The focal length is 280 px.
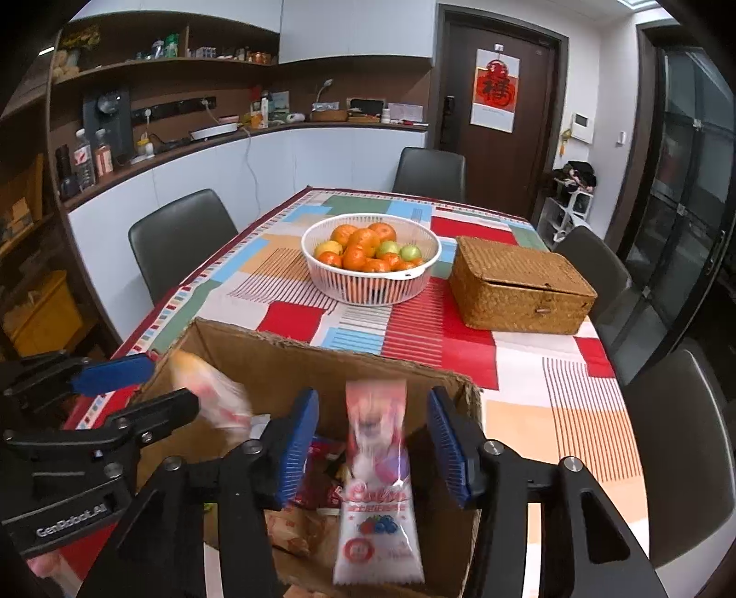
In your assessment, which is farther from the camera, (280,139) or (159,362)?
(280,139)

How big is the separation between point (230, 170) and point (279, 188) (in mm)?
507

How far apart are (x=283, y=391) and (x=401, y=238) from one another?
0.46m

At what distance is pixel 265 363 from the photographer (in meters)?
0.22

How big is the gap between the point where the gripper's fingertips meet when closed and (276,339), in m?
0.10

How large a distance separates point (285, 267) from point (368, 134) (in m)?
1.46

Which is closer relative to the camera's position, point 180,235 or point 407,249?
point 407,249

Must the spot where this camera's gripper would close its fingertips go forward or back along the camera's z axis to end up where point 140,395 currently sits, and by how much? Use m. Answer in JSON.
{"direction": "forward", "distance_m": 0.020}

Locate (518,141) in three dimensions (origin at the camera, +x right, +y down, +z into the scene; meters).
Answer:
(1.131, -1.365, 1.679)

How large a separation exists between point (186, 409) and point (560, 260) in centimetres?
62.0

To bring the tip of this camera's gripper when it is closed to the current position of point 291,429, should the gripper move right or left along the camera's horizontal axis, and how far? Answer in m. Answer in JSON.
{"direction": "left", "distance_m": 0.029}

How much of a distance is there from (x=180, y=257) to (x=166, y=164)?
47.8cm

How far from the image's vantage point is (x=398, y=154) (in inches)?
62.84

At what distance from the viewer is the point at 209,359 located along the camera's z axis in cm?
23.4

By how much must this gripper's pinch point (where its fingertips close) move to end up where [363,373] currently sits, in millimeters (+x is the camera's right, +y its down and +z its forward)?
(-8, 3, 70)

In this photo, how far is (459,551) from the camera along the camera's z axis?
0.11m

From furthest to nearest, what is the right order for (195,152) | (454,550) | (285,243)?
(195,152) → (285,243) → (454,550)

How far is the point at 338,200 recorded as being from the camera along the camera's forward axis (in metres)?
0.91

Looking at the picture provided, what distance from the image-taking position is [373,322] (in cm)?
44.3

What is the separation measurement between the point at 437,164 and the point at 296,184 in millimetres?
1025

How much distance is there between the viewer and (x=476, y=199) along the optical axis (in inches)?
82.27

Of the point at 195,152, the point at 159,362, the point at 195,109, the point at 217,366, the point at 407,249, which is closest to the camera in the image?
the point at 159,362

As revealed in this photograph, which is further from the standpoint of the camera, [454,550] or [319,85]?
[319,85]

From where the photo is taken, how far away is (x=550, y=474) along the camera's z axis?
66 millimetres

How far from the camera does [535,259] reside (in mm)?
461

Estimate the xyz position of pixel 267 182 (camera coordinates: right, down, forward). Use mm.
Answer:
(-631, -816, 1497)

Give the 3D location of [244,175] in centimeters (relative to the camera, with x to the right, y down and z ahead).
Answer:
(-68.2, -75.2, 126.6)
